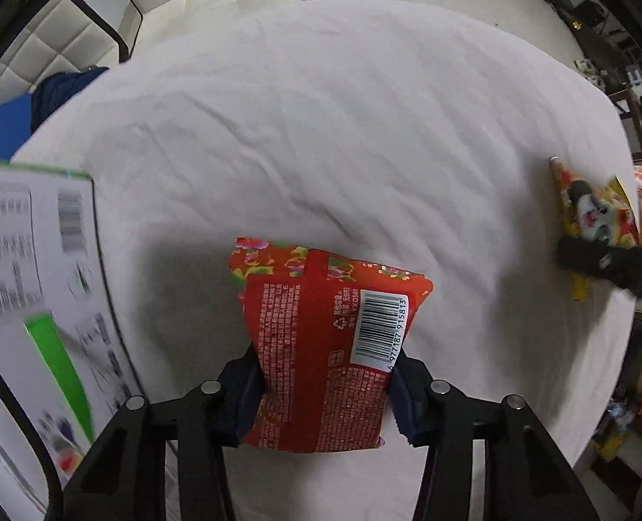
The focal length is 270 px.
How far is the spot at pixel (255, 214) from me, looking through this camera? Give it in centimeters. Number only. 10.3
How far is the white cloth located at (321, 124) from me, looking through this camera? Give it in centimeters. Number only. 9.8
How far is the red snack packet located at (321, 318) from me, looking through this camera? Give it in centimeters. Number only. 8.5
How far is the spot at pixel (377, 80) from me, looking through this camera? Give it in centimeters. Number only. 9.5
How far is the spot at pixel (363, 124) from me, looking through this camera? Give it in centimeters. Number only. 9.8
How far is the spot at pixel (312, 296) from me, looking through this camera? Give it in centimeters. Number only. 8.5
